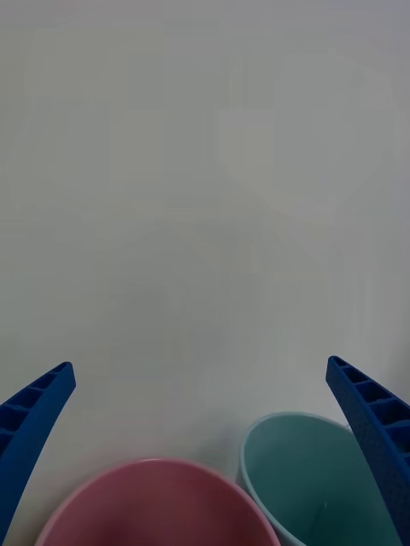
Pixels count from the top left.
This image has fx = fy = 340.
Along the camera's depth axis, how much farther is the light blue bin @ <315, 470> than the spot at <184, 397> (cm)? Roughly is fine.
6 centimeters
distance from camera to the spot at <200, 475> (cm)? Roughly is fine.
28 centimeters
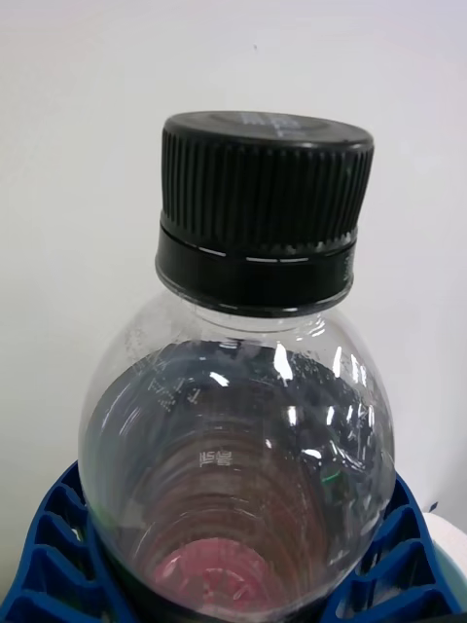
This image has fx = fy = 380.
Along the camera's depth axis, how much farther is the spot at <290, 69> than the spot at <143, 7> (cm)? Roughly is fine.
5 centimeters
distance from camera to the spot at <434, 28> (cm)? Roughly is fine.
36 centimeters
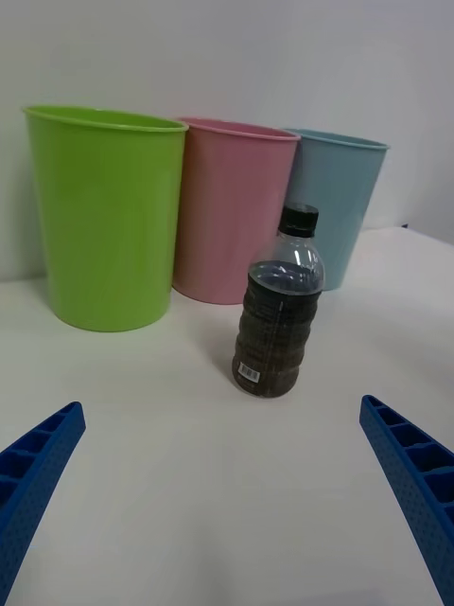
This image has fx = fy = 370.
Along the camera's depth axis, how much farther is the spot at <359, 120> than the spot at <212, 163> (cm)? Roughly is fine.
29 centimeters
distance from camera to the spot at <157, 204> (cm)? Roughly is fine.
38 centimeters
